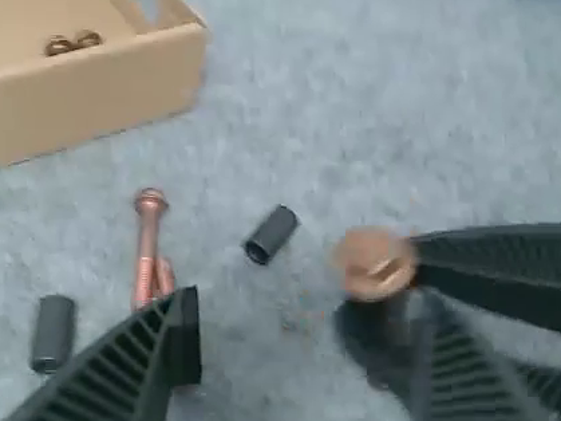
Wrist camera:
depth of the point at (301, 359)
In centimetres, please. Answer: approximately 31.7 centimetres
Which sits further from the lens, the point at (267, 189) or the point at (399, 278)? Answer: the point at (267, 189)
Is the point at (36, 18) nearer to the point the photo was taken from than the point at (244, 302)? Return a boolean. Answer: false
Tell me the distance from the viewpoint to the point at (97, 62). In centimetres, please. Answer: approximately 33.2 centimetres
What's the spatial distance between the point at (399, 278) and the point at (97, 62) (centimetres)? Answer: approximately 24.6 centimetres
How far off is the point at (453, 153) from whoever took this picture (centimetres)? Answer: approximately 43.9 centimetres
Tell me the distance between the point at (36, 18) and the point at (267, 189). In centimetres, please. Answer: approximately 22.5 centimetres
